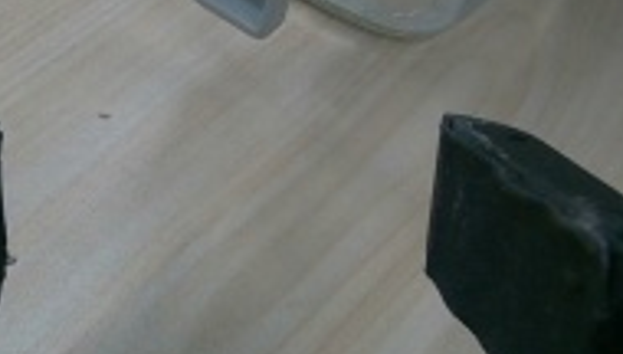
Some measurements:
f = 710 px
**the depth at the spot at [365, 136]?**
17.2 centimetres

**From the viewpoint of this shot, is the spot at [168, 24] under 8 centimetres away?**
nope

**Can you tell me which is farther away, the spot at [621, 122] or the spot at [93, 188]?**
the spot at [621, 122]

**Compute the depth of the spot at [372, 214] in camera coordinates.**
16.1 centimetres

